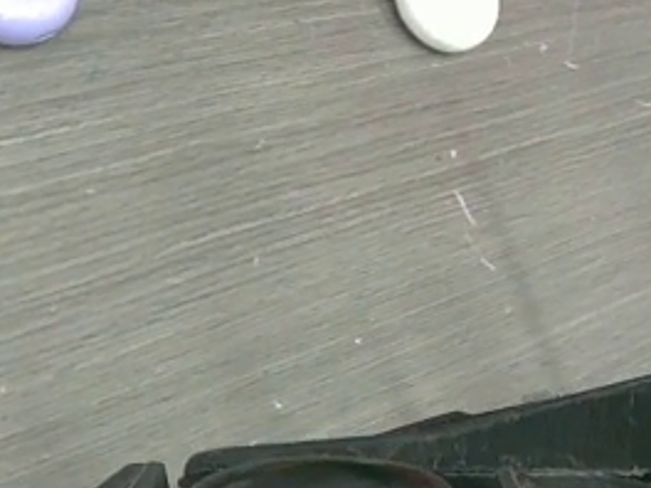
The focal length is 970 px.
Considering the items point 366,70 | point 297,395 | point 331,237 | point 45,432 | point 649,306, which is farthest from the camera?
point 649,306

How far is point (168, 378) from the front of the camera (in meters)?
0.34

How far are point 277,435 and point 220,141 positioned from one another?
0.11 metres

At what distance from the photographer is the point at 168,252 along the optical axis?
35.4 cm

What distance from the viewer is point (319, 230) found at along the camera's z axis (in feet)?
1.27

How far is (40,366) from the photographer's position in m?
0.32

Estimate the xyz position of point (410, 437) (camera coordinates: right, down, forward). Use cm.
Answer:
(1.4, 3.2, 15.6)

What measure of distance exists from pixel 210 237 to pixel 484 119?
15.1 centimetres

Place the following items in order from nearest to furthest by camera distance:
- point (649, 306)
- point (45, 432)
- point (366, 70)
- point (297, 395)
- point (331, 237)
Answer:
point (45, 432) → point (297, 395) → point (331, 237) → point (366, 70) → point (649, 306)

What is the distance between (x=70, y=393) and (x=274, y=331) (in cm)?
8.1

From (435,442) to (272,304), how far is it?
0.22 metres

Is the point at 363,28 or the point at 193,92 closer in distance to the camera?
the point at 193,92

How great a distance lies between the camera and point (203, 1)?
1.296ft

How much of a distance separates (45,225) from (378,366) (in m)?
0.14

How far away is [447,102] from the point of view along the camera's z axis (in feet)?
1.44

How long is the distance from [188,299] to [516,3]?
0.23m

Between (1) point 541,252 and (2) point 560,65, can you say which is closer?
(1) point 541,252

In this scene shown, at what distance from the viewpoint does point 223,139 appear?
1.246 feet

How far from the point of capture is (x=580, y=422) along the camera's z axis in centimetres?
15.2

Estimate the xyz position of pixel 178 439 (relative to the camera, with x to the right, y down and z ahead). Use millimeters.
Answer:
(-51, 69, 333)

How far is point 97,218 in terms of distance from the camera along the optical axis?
1.133ft

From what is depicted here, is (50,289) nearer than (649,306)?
Yes

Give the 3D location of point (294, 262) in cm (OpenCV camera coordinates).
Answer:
(-1.2, 0.8, 37.7)
